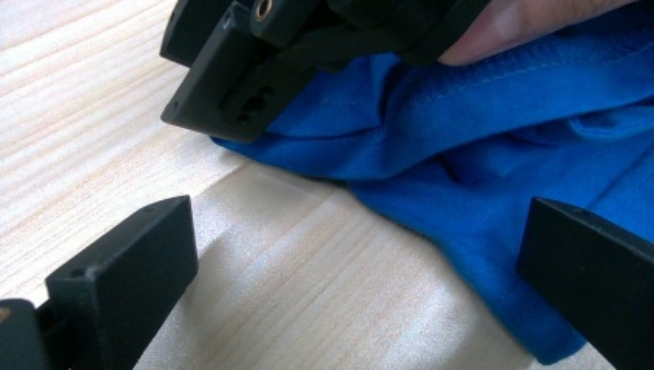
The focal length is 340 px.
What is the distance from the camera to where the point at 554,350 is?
0.261ft

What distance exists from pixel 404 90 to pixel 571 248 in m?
0.06

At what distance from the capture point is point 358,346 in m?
0.09

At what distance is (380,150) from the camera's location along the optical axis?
102mm

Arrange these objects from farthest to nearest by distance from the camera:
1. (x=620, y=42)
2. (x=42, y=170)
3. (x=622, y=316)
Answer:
(x=42, y=170)
(x=620, y=42)
(x=622, y=316)

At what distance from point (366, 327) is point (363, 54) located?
0.07 metres

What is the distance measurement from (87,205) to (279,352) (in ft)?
0.25

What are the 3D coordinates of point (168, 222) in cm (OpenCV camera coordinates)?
(-3.3, 0.8, 7.0)

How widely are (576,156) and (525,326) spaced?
60 mm

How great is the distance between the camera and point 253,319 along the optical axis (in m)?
0.09

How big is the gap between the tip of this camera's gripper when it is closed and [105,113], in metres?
0.10

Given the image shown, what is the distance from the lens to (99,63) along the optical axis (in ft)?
0.44

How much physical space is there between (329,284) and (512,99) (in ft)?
0.23

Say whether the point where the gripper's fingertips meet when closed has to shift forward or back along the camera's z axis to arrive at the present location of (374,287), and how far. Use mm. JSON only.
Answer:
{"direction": "back", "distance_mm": 18}

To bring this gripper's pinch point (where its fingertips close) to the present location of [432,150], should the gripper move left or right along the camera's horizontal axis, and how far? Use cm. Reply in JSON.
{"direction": "right", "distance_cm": 1.9}

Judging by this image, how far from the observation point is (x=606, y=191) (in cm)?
10.6

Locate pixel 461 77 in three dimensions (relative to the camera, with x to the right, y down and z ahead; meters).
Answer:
(0.035, -0.028, 0.087)

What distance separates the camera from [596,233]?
2.56 inches

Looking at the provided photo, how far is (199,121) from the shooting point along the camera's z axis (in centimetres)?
8.9

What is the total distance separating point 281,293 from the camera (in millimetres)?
94

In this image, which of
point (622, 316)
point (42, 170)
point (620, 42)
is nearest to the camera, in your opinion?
point (622, 316)

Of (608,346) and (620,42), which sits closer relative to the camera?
(608,346)

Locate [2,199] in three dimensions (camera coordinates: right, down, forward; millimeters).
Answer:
(-103, 5, 105)

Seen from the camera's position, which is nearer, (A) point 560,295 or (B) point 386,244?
(A) point 560,295

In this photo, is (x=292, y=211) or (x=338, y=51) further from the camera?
(x=292, y=211)

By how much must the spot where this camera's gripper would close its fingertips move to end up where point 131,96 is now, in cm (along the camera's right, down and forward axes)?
(-8.3, -4.1, 1.2)

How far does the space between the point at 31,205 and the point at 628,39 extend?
17.7 centimetres
